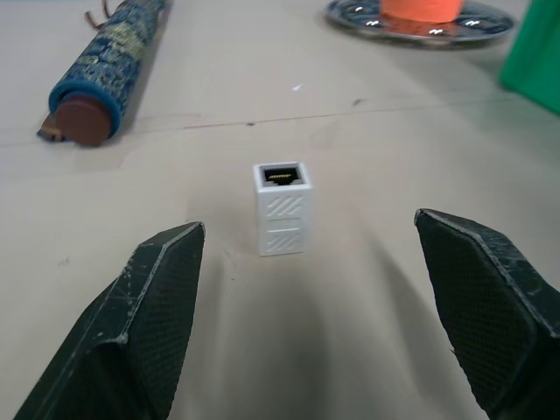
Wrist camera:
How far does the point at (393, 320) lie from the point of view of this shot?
11.8 centimeters
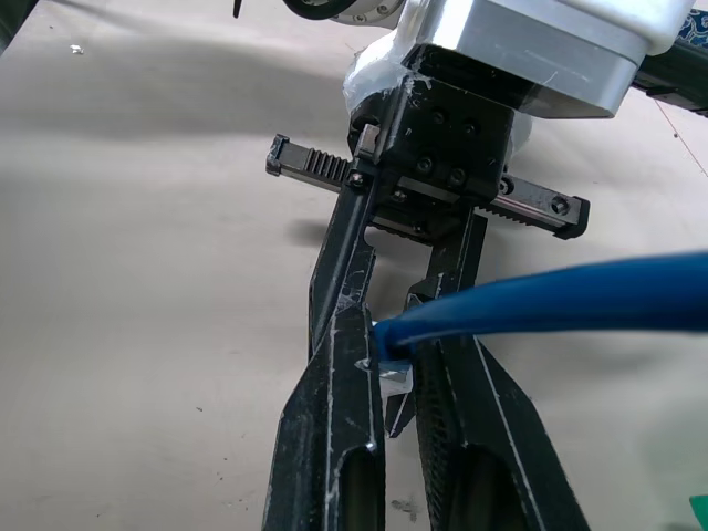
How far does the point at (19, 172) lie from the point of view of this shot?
17.0 centimeters
